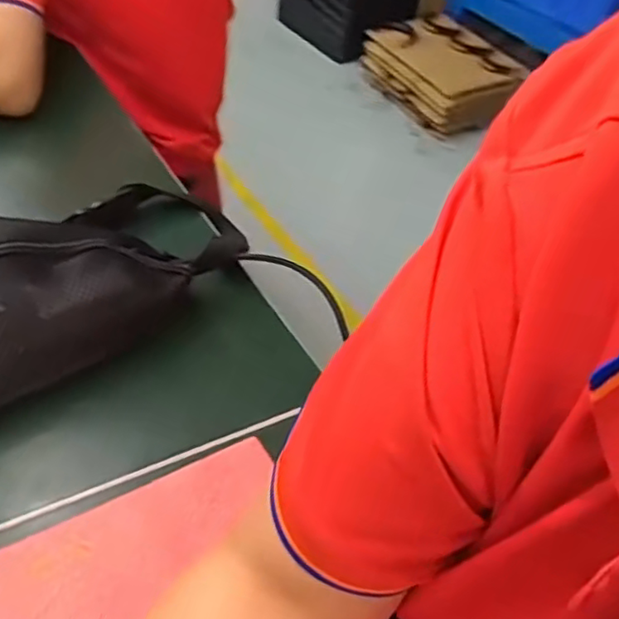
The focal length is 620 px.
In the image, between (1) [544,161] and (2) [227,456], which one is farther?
(2) [227,456]

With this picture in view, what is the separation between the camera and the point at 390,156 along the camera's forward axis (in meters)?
2.173

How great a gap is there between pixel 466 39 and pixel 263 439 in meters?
2.401

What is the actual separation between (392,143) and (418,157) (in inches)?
4.27

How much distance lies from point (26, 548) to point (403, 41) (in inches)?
89.47

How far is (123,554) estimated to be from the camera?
32.7 centimetres

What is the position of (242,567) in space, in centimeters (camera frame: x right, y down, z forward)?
(-3.1, 11.7, 26.9)

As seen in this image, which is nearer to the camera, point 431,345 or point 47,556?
point 431,345

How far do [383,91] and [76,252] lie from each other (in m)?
1.985

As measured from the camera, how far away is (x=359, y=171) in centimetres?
218.8

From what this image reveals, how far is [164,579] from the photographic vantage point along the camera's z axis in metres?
0.322

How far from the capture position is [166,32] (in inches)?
31.61

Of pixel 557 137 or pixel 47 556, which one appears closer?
pixel 557 137

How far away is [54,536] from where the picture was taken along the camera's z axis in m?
0.326

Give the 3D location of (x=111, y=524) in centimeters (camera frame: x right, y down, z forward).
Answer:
(-11.5, 12.5, 33.7)

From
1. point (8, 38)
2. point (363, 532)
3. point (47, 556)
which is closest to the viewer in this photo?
point (363, 532)

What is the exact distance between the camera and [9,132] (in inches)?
24.81

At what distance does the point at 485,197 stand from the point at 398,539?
0.123 meters

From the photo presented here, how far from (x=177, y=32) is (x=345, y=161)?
139.6cm

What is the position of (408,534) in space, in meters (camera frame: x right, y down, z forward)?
(0.035, 0.082, 0.226)

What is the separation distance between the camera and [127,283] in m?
0.425

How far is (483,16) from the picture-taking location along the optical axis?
2.415m

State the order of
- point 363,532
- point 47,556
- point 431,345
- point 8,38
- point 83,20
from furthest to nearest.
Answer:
point 83,20, point 8,38, point 47,556, point 363,532, point 431,345
